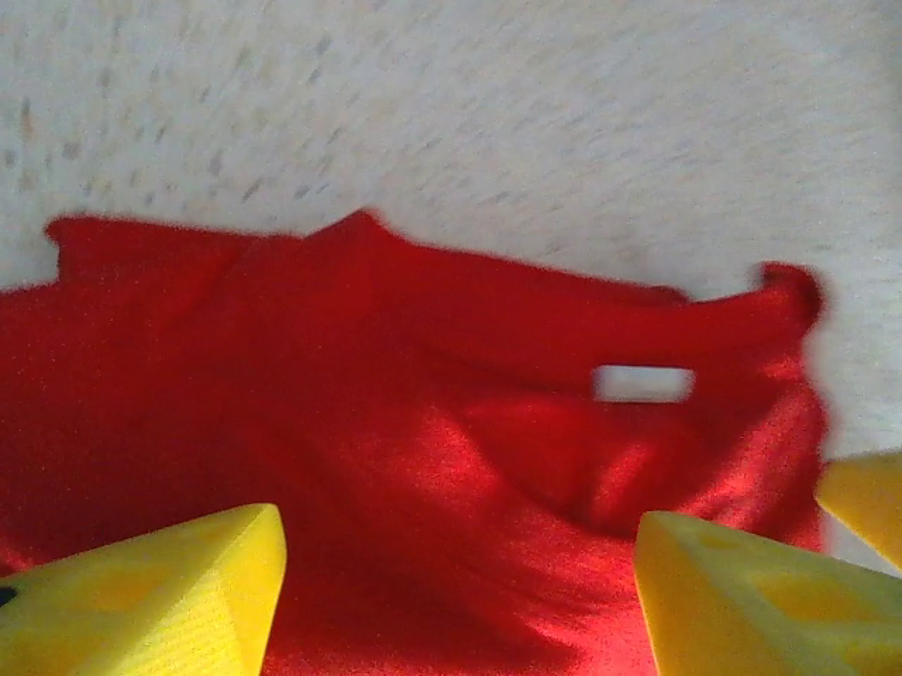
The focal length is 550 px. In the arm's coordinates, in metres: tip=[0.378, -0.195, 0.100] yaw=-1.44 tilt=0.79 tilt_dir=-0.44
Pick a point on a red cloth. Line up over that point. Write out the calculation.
Red cloth: at (423, 451)
Where the gripper would land: (389, 513)
Gap right in the picture ≈ 0.007 m
Gap up in the picture ≈ 0.013 m
Picture right, in the arm's axes = (cos(yaw), sin(yaw)) = (cos(-1.44), sin(-1.44)) = (0.130, -0.991)
Picture up, in the arm's axes = (-sin(yaw), cos(yaw)) = (0.991, 0.130)
Move = gap right * picture right + gap up * picture up = 0.007 * (0.130, -0.991) + 0.013 * (0.991, 0.130) = (0.014, -0.005) m
Target = tip + move = (0.378, -0.195) + (0.014, -0.005) = (0.392, -0.200) m
Length of the move = sqrt(0.014^2 + (-0.005)^2) = 0.015 m
Lined up before the move (within 0.02 m)? 0.015 < 0.02, so yes
